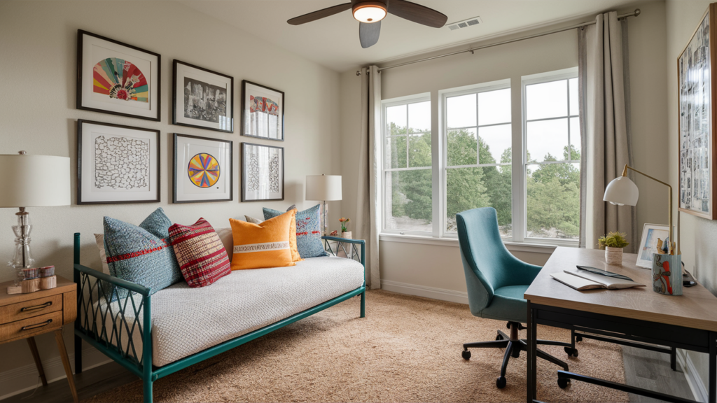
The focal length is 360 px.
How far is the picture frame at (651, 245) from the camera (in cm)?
214.8
